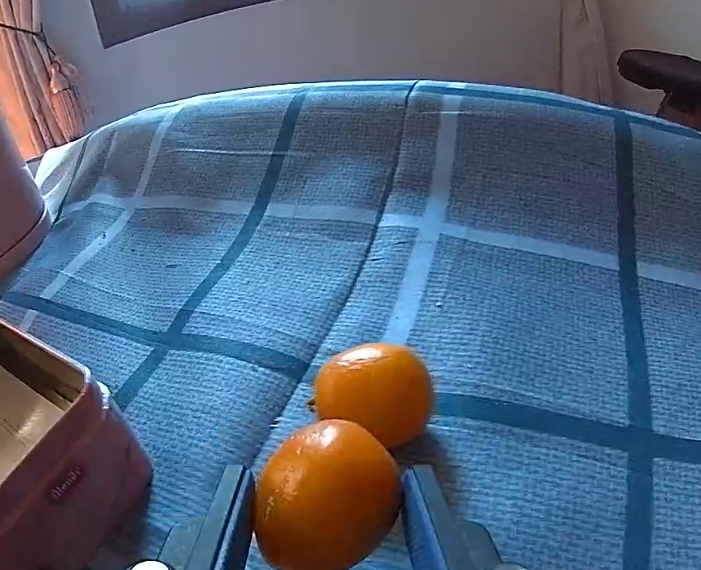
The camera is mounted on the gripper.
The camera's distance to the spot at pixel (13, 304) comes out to 10.4 in.
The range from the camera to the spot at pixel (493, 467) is 6.1 in.
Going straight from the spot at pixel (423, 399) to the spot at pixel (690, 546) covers 4.2 in.
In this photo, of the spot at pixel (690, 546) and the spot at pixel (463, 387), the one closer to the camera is the spot at pixel (690, 546).
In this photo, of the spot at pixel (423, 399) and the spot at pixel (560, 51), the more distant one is the spot at pixel (560, 51).
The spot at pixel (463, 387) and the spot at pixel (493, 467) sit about 1.4 in from each other.
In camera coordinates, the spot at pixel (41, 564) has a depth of 4.7 in.
